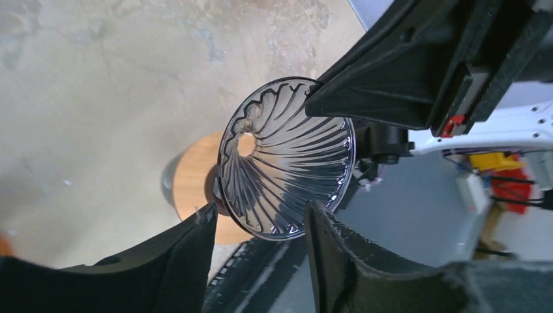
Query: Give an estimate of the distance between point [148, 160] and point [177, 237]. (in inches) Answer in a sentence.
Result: As the crow flies, point [148, 160] to point [177, 237] is 12.8 inches.
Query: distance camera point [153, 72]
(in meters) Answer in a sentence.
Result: Point [153, 72] appears at a camera distance of 0.395 meters.
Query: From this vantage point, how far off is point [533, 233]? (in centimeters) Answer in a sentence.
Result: The camera sees point [533, 233] at a depth of 222.4 centimeters.
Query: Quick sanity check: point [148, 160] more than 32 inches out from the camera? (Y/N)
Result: N
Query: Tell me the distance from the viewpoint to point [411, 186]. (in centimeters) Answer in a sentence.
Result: The distance between the lens and point [411, 186] is 68.2 centimeters.
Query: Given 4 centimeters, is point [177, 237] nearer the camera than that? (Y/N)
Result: N
